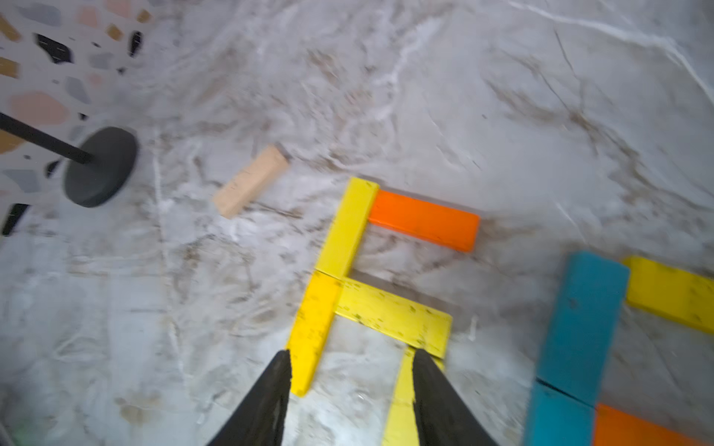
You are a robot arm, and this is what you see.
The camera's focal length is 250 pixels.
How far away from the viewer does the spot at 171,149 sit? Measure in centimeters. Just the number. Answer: 34.0
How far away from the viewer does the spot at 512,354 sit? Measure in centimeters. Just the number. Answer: 18.4
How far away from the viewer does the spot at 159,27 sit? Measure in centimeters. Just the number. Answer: 44.0
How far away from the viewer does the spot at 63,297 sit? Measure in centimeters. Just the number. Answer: 31.2
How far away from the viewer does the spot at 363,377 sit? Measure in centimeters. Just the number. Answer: 20.4
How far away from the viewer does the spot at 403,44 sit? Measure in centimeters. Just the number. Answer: 29.4
